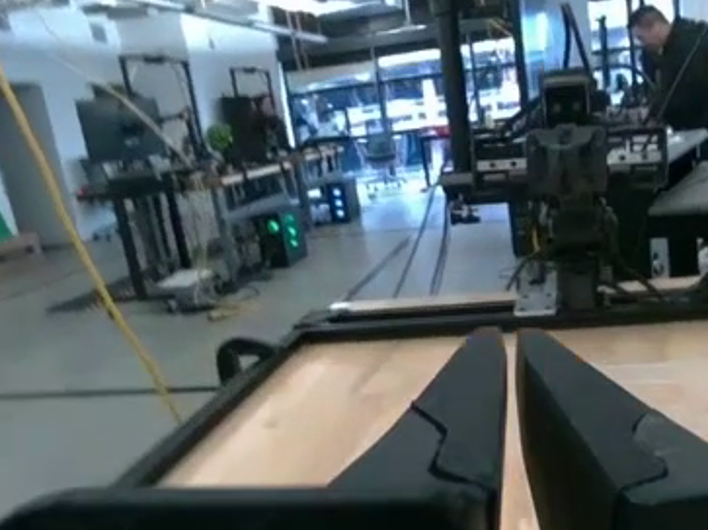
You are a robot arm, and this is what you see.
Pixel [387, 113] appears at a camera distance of 5.66 m.
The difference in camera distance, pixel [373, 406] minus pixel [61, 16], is -5.21 m.
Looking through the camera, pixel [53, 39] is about 5.77 m away.
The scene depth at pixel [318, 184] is 5.87 m.
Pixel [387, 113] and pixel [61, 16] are 2.92 m apart.
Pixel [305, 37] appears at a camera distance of 5.85 m.
